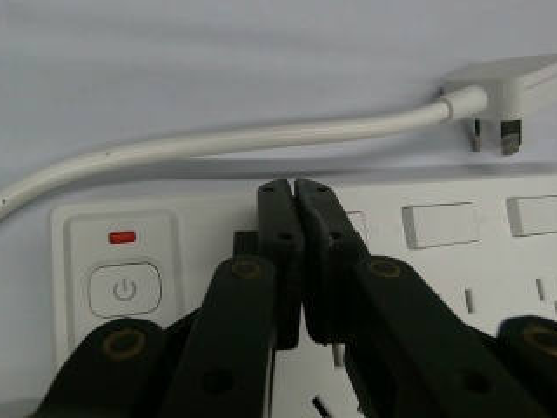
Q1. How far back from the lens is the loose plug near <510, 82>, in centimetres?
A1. Around 14 centimetres.

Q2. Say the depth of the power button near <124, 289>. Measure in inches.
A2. Around 4 inches.

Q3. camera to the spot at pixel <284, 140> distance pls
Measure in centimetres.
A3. Around 13 centimetres.

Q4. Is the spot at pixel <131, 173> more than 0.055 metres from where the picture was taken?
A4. Yes.

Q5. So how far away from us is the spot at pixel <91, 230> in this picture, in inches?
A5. Around 4 inches.

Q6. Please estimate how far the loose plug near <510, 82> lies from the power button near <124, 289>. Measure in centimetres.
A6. Around 14 centimetres.

